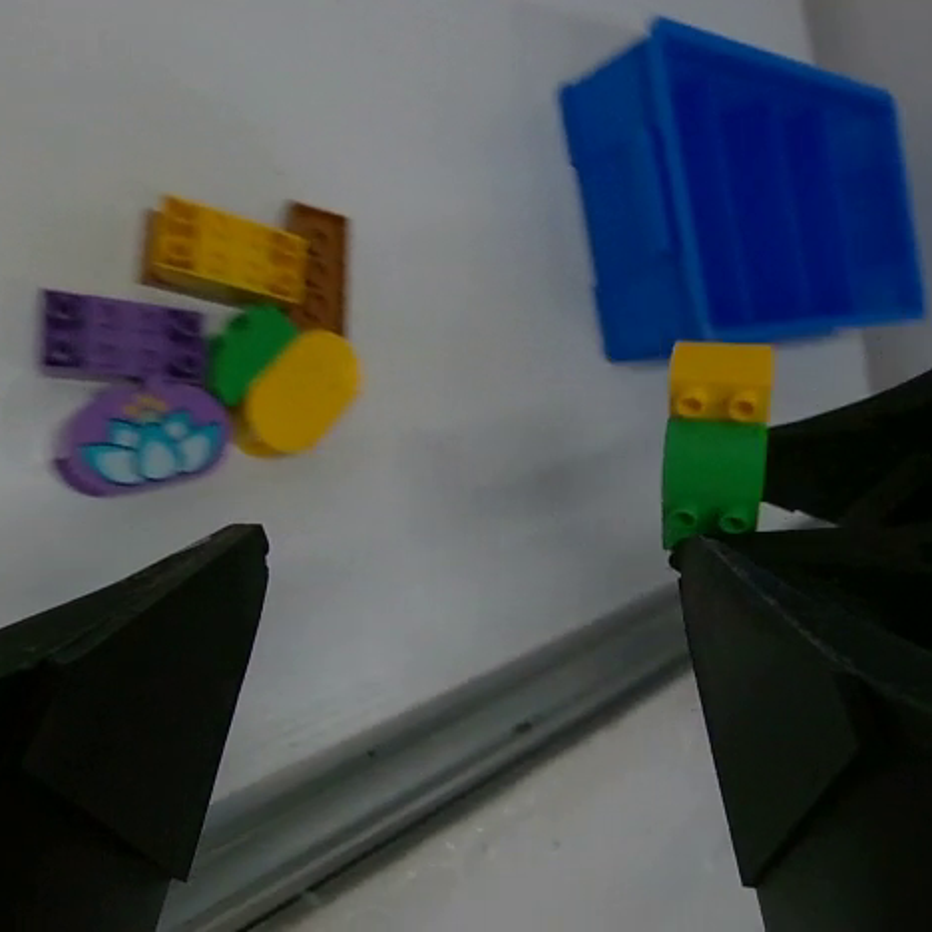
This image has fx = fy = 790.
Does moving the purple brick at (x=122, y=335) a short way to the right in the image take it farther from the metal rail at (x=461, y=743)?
no

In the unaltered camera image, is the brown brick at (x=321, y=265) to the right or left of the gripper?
left

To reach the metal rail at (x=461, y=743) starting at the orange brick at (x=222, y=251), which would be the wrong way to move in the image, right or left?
left

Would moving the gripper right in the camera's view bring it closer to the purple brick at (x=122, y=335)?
no

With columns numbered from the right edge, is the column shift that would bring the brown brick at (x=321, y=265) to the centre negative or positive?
negative

